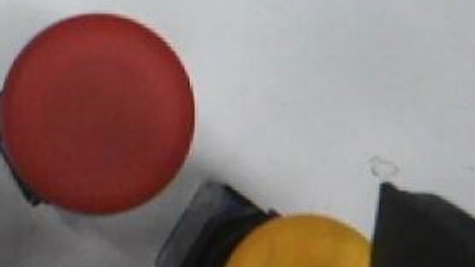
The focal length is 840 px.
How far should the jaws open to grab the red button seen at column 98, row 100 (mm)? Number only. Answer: 38
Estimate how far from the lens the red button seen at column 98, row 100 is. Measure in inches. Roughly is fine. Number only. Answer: 6
